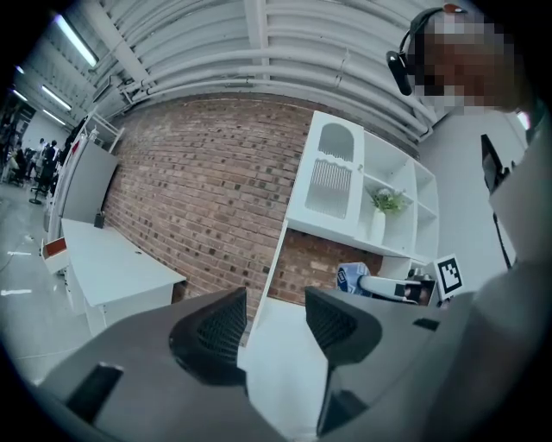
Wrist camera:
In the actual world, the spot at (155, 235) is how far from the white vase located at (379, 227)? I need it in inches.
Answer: 63.7 in
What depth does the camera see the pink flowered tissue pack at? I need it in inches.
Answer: I can't answer that: there isn't a pink flowered tissue pack in the photo.
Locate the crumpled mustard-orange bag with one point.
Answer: This image doesn't seem to have a crumpled mustard-orange bag in it.
